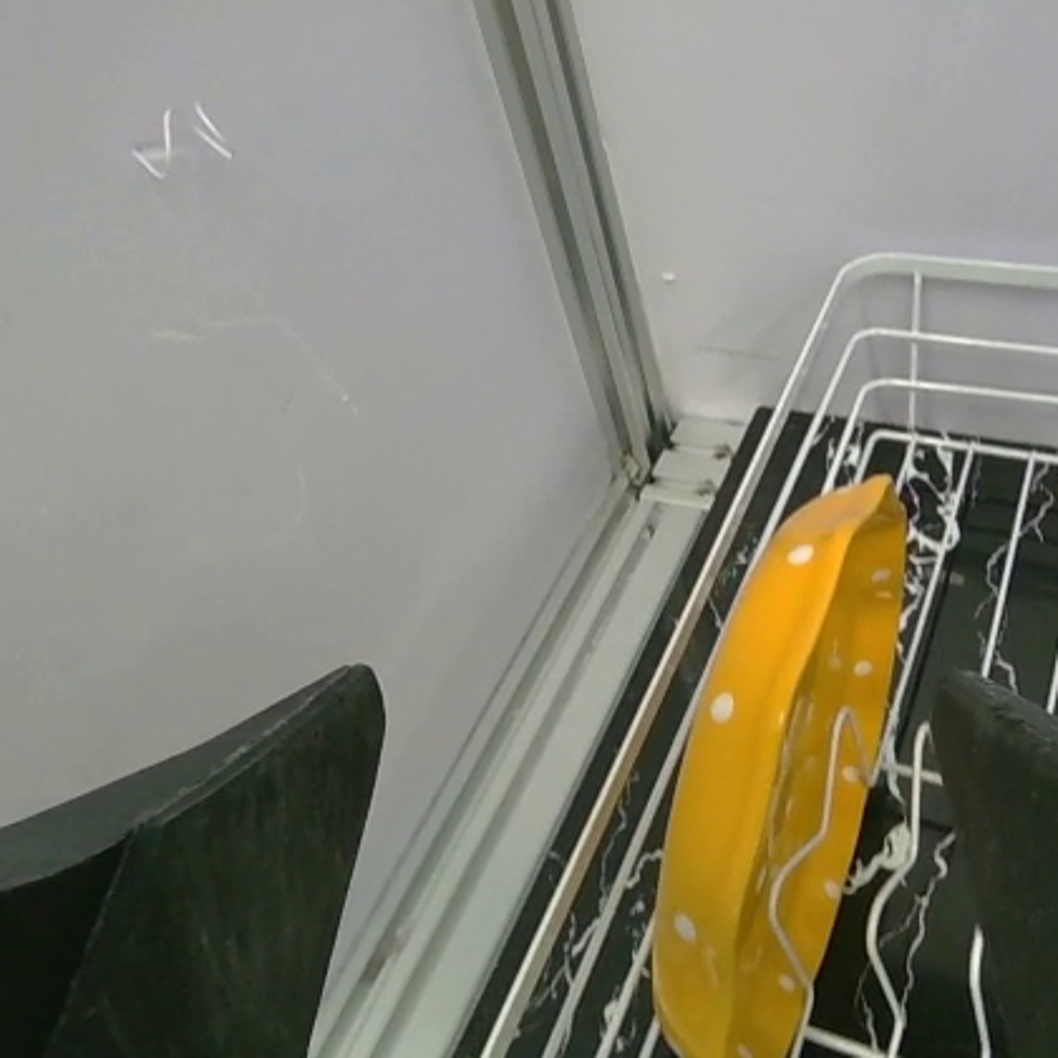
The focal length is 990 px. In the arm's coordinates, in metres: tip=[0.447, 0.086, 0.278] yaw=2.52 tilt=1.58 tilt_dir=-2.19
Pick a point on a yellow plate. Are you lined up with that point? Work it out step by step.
Yellow plate: at (809, 638)
Spot straight below the gripper: (737, 940)
Gap right in the picture ≈ 0.023 m
Gap up in the picture ≈ 0.059 m
Picture right, in the arm's axes = (cos(yaw), sin(yaw)) = (cos(2.52), sin(2.52)) = (-0.813, 0.582)
Picture up, in the arm's axes = (-sin(yaw), cos(yaw)) = (-0.582, -0.813)
Move = gap right × picture right + gap up × picture up = 0.023 × (-0.813, 0.582) + 0.059 × (-0.582, -0.813) = (-0.053, -0.035) m
New position = tip + move = (0.447, 0.086) + (-0.053, -0.035) = (0.394, 0.051) m
Distance to move = √((-0.053)² + (-0.035)²) = 0.064 m
Lined up (within 0.02 m)? 0.064 ≥ 0.02, so no
